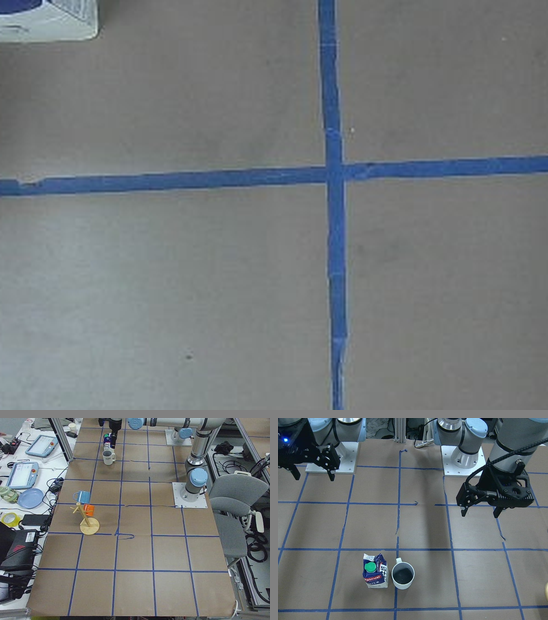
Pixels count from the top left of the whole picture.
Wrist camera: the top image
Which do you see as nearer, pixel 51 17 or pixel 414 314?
pixel 51 17

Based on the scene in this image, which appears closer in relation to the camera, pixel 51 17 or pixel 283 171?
pixel 51 17

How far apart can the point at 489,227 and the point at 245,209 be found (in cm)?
14.8

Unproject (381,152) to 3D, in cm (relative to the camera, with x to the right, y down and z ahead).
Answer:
(6.4, -3.1, 50.9)

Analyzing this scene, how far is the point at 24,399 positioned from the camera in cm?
52.9

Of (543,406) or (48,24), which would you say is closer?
(48,24)

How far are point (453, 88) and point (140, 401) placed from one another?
0.269 metres

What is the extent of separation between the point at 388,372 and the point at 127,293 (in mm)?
167

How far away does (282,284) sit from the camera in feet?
1.699

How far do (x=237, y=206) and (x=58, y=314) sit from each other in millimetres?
128

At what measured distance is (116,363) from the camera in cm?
52.5

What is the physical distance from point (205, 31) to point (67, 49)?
8.2cm

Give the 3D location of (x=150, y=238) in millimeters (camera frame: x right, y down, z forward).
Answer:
(-75, 21, 517)

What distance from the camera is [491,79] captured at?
0.504 m

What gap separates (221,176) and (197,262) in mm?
54

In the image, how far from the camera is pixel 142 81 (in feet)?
1.670

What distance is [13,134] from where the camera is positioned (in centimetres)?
51.4

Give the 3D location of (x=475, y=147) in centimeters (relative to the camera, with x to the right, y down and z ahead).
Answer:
(12.0, -3.4, 50.7)

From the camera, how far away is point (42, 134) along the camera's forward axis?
1.684 feet

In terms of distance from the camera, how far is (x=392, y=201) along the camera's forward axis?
20.13 inches

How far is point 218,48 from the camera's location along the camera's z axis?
50.6cm
